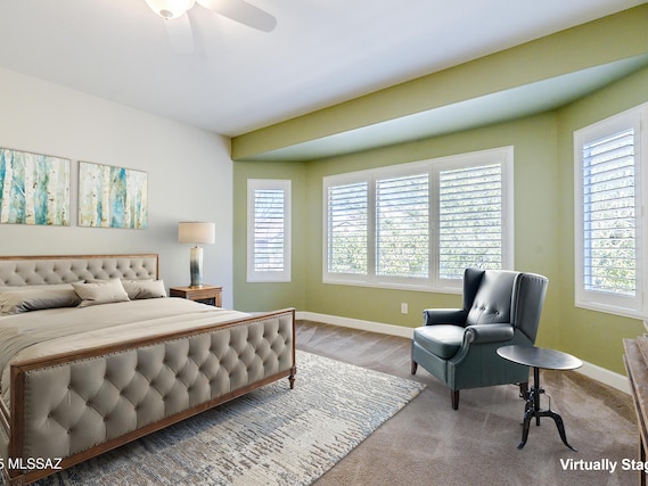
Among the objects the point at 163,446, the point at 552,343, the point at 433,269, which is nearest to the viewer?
the point at 163,446

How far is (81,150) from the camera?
152 inches

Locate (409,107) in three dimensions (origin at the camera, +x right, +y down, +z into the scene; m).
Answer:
(0.89, -1.42, 3.56)

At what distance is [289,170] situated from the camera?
5.59 m

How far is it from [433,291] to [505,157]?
1.78 m

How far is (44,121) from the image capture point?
142 inches

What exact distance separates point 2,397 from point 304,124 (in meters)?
3.86

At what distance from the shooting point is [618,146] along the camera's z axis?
2875 mm

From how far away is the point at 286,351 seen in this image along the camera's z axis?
113 inches

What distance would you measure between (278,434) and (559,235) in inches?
131

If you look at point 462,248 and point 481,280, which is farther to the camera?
point 462,248

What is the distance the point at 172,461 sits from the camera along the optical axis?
192cm

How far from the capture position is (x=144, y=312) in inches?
115

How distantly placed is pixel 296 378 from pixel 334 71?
2959 millimetres

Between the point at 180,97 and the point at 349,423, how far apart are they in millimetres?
3839

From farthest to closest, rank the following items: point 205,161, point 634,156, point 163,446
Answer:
1. point 205,161
2. point 634,156
3. point 163,446

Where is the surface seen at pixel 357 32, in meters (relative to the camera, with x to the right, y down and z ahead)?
(0.27, -1.70, 2.74)

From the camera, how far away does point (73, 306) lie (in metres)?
3.24

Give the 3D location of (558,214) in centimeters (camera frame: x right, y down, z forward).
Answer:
(246, -30, 355)

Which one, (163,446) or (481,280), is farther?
(481,280)

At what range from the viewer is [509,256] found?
3.79 m

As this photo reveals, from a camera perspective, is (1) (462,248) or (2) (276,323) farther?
(1) (462,248)

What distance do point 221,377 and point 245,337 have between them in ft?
1.03
